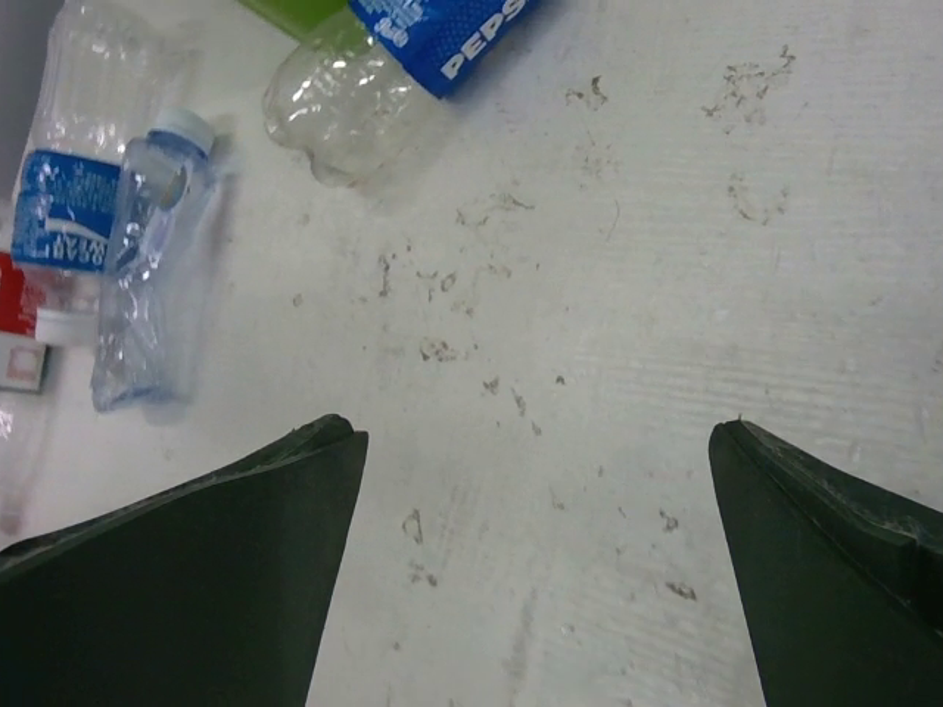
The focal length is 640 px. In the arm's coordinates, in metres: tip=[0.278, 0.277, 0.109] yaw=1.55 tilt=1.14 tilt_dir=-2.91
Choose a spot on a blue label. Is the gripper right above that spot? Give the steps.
Blue label: pixel (68, 184)
Going straight down, the gripper lands at: (667, 450)
Error right in the image: about -0.344 m
Error up in the image: about 0.161 m
Image right, in the arm's axes = (cos(yaw), sin(yaw)) = (cos(1.55), sin(1.55)) = (0.021, 1.000)
Image up, in the arm's axes = (-sin(yaw), cos(yaw)) = (-1.000, 0.021)
Move = error right * image right + error up * image up = -0.344 * (0.021, 1.000) + 0.161 * (-1.000, 0.021) = (-0.168, -0.341) m
Goal = tip + move = (0.278, 0.277) + (-0.168, -0.341) = (0.110, -0.064) m
Distance to move = sqrt((-0.168)^2 + (-0.341)^2) = 0.380 m
Lined up (within 0.02 m)? 0.380 >= 0.02, so no
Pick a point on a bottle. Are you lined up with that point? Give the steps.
Bottle: pixel (155, 287)
Going straight down, the gripper lands at: (667, 450)
Error right in the image: about -0.289 m
Error up in the image: about 0.096 m
Image right, in the arm's axes = (cos(yaw), sin(yaw)) = (cos(1.55), sin(1.55)) = (0.021, 1.000)
Image up, in the arm's axes = (-sin(yaw), cos(yaw)) = (-1.000, 0.021)
Move = error right * image right + error up * image up = -0.289 * (0.021, 1.000) + 0.096 * (-1.000, 0.021) = (-0.102, -0.287) m
Goal = tip + move = (0.278, 0.277) + (-0.102, -0.287) = (0.176, -0.010) m
Distance to move = sqrt((-0.102)^2 + (-0.287)^2) = 0.305 m
Lined up (within 0.02 m)? 0.305 >= 0.02, so no
